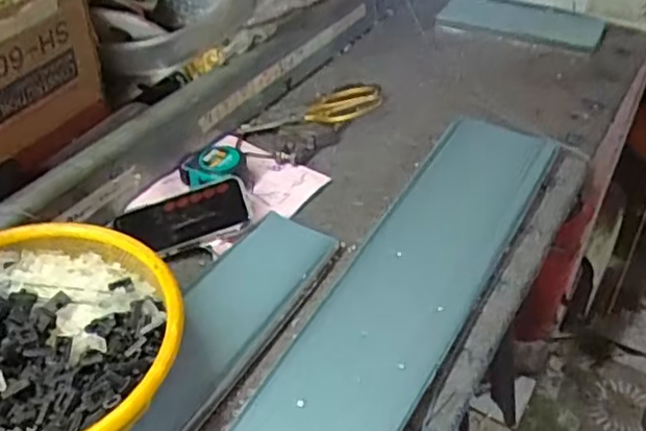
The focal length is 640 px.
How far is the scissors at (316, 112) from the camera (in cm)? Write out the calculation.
Edge pixels: (244, 135), (376, 84)
Physical span across the view ≈ 19.0 cm
Span in the image = √((376 - 244)² + (135 - 84)²) = 142 px
Depth = focal length · physical span / span in the image = 640 · 19.0 / 142 = 85.6 cm
